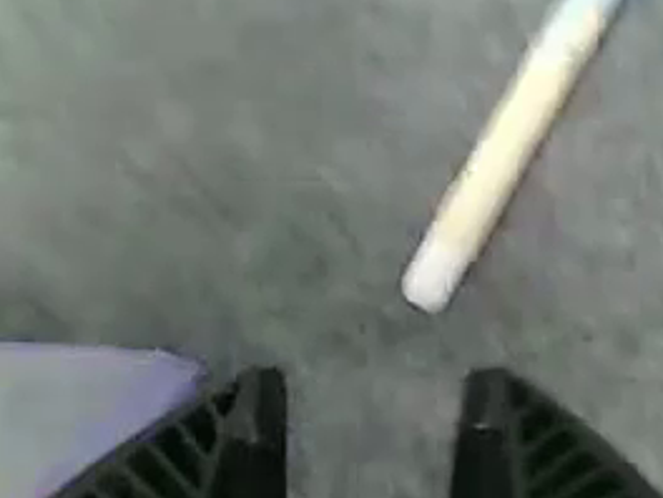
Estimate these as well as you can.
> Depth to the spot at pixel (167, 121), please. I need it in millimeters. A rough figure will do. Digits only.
314
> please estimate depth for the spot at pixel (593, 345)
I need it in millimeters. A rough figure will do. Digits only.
264
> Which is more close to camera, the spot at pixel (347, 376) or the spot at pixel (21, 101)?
spot at pixel (347, 376)
